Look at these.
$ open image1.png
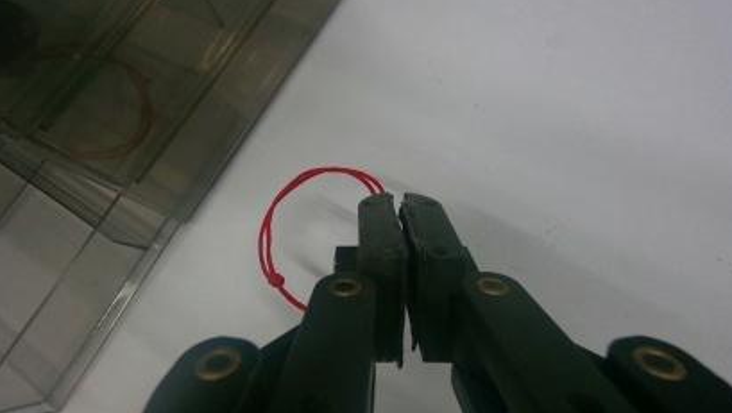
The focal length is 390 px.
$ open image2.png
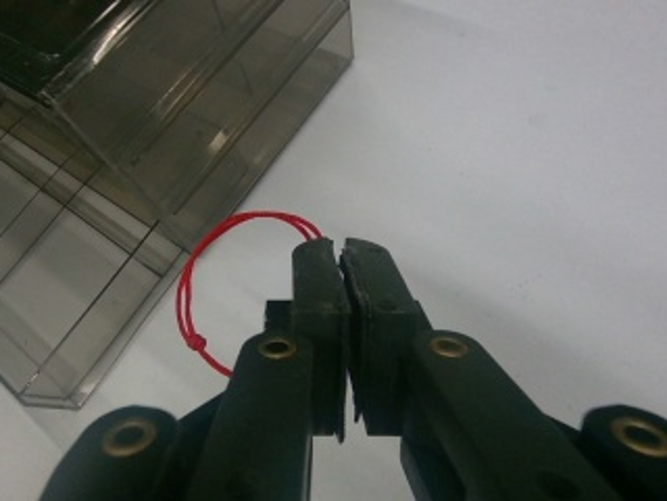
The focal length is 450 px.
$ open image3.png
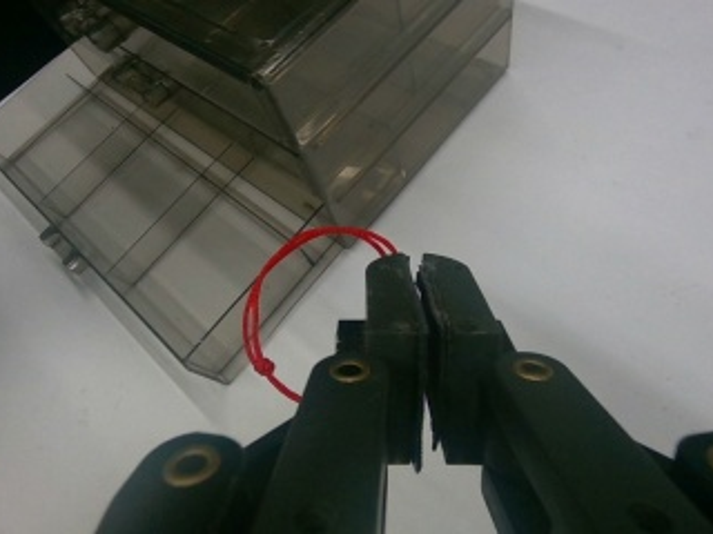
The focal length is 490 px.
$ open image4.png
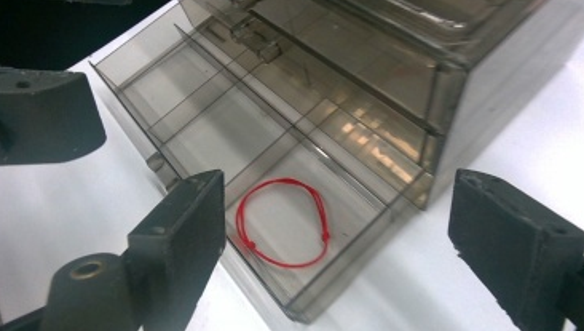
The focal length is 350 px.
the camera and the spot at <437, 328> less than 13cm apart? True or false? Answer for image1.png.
True.

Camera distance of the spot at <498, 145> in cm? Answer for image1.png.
14.7cm.

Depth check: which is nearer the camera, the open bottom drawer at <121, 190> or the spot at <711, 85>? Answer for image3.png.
The spot at <711, 85>.

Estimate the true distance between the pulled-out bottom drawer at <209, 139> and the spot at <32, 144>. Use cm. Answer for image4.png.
14.2cm.

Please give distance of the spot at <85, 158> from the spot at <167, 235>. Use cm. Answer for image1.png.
5.5cm.

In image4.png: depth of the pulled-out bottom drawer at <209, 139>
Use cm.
23.0cm.

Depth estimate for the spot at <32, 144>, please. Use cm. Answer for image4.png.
8.9cm.

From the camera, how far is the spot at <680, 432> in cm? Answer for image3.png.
16.4cm.

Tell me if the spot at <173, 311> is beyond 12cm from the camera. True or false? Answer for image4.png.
False.

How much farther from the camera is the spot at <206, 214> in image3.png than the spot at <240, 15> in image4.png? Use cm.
5.7cm.

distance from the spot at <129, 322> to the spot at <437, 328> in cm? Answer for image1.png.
12.9cm.

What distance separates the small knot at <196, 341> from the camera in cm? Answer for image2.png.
18.5cm.

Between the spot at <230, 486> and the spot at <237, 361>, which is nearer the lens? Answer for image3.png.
The spot at <230, 486>.

